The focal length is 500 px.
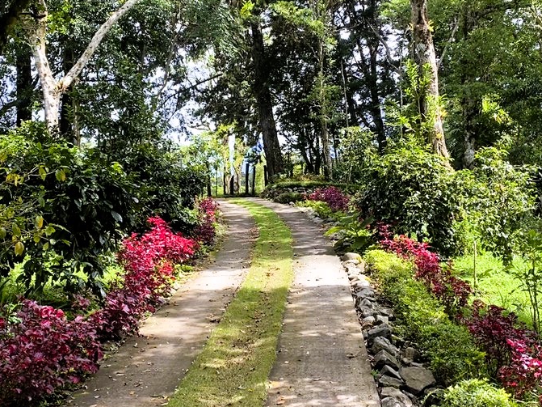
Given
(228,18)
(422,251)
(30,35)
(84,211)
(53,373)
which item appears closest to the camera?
(53,373)

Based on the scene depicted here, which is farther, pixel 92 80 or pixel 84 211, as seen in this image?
pixel 92 80

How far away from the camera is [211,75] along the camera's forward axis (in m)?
27.4

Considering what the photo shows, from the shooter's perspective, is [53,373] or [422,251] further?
[422,251]

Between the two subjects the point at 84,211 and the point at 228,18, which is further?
the point at 228,18

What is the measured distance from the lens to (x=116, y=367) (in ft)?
16.8

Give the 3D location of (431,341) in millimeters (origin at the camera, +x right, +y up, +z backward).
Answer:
(1617, -1384, -5082)

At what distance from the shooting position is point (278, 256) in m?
10.3

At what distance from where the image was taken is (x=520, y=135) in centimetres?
1823

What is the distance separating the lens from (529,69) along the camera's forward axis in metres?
18.4

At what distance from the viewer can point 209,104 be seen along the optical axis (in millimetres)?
27272

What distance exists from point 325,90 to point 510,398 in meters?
20.6

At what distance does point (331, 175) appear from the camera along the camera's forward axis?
24.8 meters

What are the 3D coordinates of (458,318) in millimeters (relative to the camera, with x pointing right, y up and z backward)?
(2132, -1307, -5756)

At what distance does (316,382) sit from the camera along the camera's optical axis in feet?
15.4

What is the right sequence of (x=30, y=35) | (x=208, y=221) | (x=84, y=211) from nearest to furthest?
(x=84, y=211) < (x=30, y=35) < (x=208, y=221)

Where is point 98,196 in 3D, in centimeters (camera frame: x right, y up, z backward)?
(-214, 9, -614)

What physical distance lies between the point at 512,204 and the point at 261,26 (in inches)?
791

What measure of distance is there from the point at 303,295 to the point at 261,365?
2.53 meters

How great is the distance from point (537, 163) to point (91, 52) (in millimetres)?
14134

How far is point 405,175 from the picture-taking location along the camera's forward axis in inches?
359

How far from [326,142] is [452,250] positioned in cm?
1501

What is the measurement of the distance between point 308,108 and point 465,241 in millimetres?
20859
